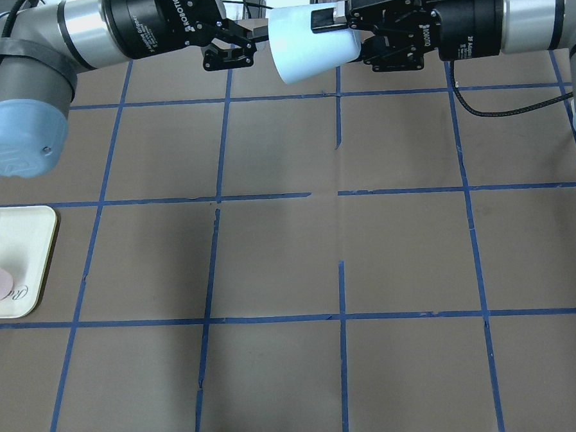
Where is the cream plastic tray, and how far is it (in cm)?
(20, 237), 87.8 cm
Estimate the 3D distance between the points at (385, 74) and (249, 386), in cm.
68.8
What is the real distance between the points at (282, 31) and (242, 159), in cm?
50.7
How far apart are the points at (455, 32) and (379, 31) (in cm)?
7.1
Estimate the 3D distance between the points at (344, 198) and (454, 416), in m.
0.423
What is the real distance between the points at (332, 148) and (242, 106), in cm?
22.8
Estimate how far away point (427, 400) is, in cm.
72.1
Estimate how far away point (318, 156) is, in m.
0.921
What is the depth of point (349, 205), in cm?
87.3
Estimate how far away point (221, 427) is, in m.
0.722
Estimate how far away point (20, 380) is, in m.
0.771
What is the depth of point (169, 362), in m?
0.771
